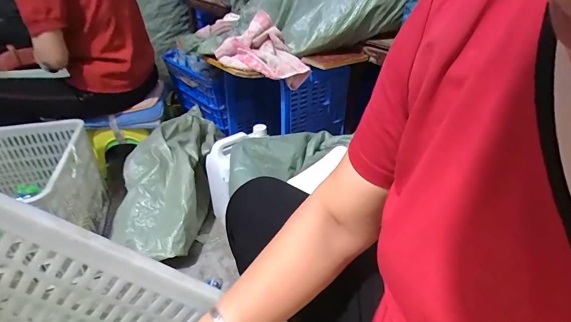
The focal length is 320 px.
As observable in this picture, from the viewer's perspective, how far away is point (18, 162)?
1098 millimetres

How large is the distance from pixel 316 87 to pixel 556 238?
0.850m

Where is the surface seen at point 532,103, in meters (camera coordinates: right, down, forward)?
(0.130, -0.030, 0.169)

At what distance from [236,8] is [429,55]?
122.9cm

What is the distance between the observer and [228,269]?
3.034 ft

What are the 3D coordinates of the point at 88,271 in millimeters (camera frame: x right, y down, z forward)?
(-206, 116, 337)

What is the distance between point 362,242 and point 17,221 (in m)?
0.343

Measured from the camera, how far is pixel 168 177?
3.420ft

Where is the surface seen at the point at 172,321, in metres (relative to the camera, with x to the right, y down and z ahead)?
(-0.138, 0.196, 0.392)

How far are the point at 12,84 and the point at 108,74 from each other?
1.028 ft

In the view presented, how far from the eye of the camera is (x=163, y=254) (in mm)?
887

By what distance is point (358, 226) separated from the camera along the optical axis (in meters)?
0.340

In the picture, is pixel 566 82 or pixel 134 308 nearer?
pixel 566 82

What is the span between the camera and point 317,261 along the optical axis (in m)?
0.345

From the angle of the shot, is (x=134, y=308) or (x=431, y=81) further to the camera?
(x=134, y=308)

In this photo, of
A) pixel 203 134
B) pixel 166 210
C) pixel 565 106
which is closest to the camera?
pixel 565 106

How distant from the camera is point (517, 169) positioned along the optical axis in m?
0.171

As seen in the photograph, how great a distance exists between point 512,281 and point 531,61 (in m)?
0.116

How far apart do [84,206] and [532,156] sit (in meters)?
1.138

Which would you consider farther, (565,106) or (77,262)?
(77,262)

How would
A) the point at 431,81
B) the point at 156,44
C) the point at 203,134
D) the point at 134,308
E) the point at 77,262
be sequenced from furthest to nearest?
the point at 156,44 → the point at 203,134 → the point at 134,308 → the point at 77,262 → the point at 431,81

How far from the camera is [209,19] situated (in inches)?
89.52

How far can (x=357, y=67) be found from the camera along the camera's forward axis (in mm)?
1064
